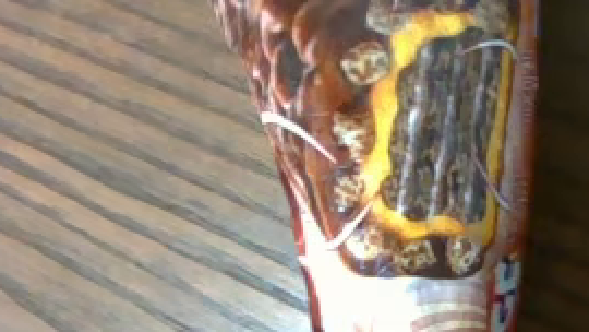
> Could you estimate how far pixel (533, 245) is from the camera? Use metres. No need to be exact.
0.10 metres.
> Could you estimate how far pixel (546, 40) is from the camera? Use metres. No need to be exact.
0.10 metres.
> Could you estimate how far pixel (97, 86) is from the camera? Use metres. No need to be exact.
0.15 metres.
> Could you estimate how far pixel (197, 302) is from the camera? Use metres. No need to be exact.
0.14 metres.
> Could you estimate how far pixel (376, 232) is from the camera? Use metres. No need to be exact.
0.08 metres.
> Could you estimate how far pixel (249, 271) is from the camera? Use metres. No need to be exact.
0.13 metres.
